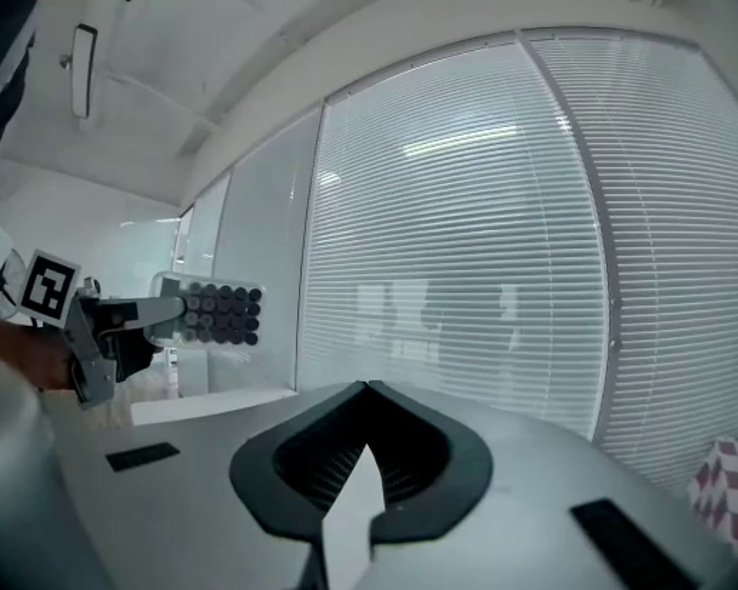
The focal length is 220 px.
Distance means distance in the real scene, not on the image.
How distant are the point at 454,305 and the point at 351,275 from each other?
37.3 centimetres

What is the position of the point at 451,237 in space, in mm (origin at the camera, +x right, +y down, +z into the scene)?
(244, -167, 598)

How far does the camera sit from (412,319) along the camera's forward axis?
65.7 centimetres

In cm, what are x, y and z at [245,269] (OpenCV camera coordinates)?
(-72.4, -13.9, 116.3)

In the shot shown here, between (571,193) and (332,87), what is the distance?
1.265 metres

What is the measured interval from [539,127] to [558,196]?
9.50 inches

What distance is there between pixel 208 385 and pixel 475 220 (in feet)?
6.483

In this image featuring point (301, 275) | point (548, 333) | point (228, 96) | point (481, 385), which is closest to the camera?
point (548, 333)

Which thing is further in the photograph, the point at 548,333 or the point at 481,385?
the point at 481,385

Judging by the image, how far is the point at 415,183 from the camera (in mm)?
655

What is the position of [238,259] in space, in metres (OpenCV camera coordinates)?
(-0.814, -0.208, 1.218)

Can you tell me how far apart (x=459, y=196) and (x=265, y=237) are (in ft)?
3.175

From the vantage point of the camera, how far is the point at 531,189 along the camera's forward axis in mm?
473

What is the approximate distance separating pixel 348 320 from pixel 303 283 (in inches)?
10.73

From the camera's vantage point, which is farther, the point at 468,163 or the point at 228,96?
the point at 228,96

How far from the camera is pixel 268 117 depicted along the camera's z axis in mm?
1211

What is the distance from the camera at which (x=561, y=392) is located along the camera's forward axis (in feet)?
1.421

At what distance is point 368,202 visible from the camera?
0.748 m

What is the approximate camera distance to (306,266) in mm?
895

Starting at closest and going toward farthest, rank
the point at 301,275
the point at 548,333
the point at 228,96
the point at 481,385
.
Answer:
the point at 548,333 < the point at 481,385 < the point at 301,275 < the point at 228,96

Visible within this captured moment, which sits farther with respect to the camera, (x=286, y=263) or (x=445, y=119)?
(x=286, y=263)

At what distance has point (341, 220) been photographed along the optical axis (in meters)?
0.809

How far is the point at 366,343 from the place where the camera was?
73.6cm
